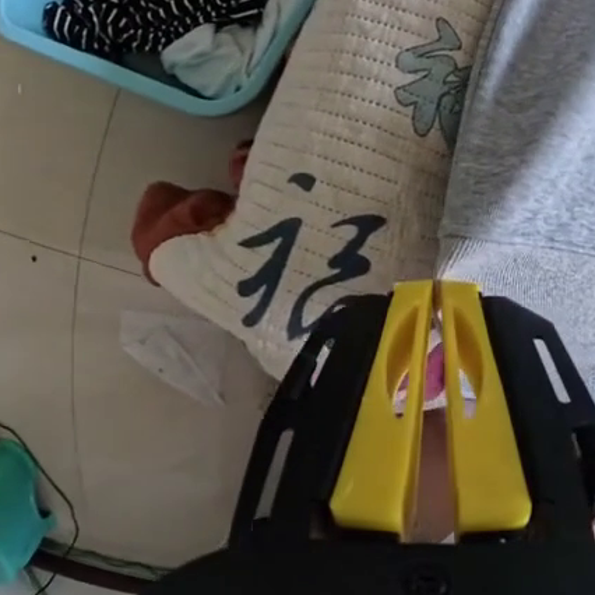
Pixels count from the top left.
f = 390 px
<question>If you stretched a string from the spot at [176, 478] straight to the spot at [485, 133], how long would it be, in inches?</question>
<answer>around 36.2 inches</answer>
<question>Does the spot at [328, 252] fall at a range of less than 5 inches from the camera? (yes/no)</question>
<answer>no</answer>
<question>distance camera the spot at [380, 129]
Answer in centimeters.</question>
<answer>around 20.5 centimeters</answer>
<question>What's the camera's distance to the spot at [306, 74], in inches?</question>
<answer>around 8.8 inches</answer>
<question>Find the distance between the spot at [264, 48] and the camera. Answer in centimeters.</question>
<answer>around 43.0 centimeters</answer>
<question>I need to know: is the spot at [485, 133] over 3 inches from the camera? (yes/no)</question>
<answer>yes</answer>
